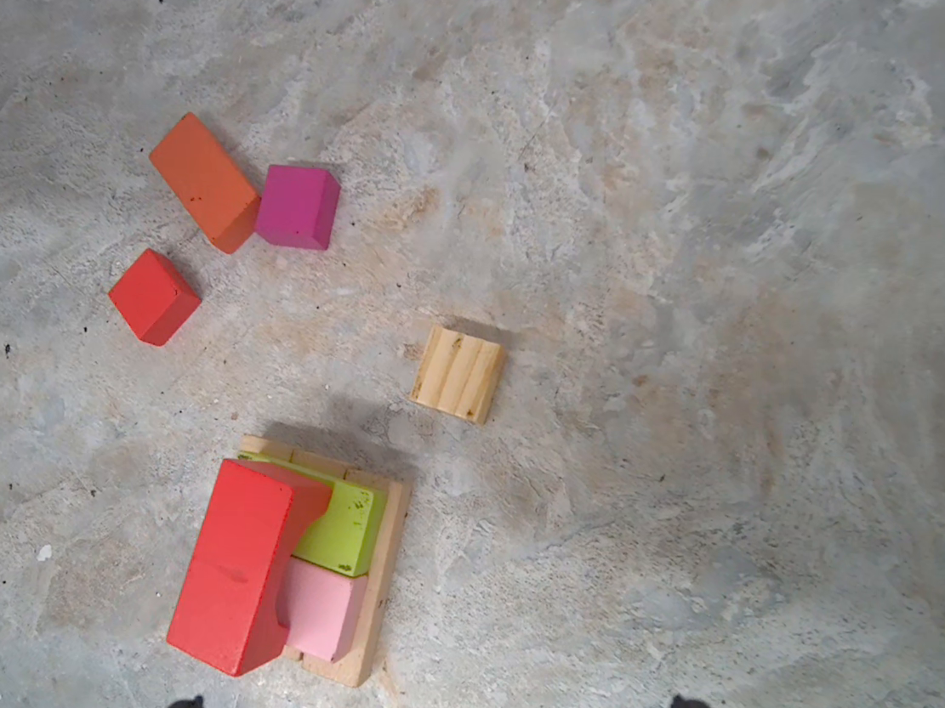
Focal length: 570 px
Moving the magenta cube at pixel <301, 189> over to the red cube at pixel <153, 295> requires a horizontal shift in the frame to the left.
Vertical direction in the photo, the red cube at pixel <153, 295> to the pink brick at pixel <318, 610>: down.
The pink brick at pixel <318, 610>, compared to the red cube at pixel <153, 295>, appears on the right side in the image.
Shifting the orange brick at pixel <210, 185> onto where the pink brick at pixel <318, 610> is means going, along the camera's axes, 6 cm to the right, 17 cm down and 6 cm back.
